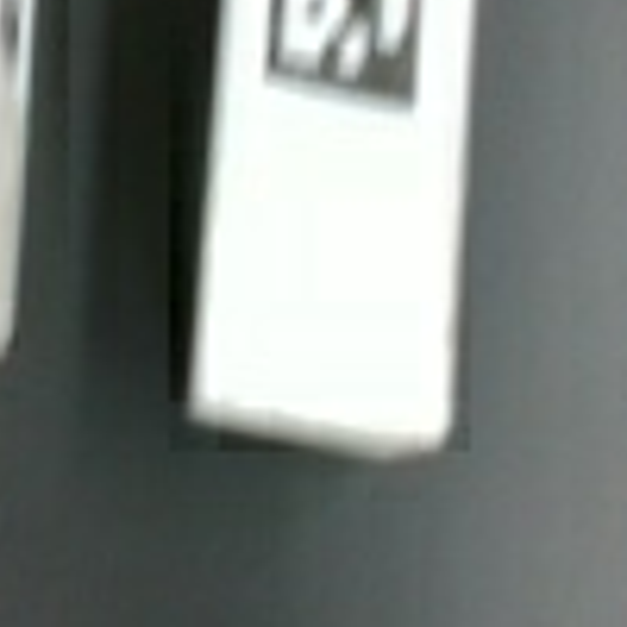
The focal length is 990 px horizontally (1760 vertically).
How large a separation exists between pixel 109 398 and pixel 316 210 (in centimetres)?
4.2

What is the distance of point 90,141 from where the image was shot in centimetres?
14.4

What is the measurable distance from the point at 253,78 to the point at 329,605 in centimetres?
5.1

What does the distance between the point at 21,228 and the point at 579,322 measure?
85 mm

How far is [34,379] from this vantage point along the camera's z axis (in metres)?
0.141

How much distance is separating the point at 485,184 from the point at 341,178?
4.3 cm

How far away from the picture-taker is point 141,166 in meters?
0.145

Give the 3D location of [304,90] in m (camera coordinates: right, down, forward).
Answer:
(-0.001, -0.015, 0.117)

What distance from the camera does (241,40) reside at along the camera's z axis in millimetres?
116

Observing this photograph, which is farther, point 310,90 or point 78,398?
point 78,398

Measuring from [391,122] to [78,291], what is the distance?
0.167ft

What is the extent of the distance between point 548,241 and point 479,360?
15 mm

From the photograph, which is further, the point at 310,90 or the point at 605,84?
the point at 605,84

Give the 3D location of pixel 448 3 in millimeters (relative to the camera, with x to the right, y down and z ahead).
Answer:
(16, -21, 121)

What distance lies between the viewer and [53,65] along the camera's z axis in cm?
14.3

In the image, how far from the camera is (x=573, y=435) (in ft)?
0.508

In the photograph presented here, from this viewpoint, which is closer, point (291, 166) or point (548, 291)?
point (291, 166)

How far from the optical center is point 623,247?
15.7 cm

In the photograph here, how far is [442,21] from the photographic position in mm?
121

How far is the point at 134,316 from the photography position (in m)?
0.144

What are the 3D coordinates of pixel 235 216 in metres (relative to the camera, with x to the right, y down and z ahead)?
(-0.009, -0.006, 0.115)
